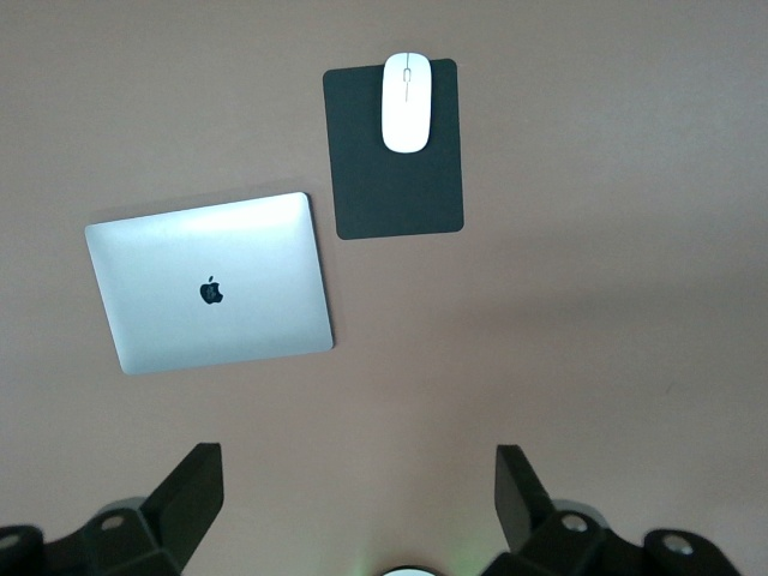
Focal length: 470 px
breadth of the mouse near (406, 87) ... 5.7 cm
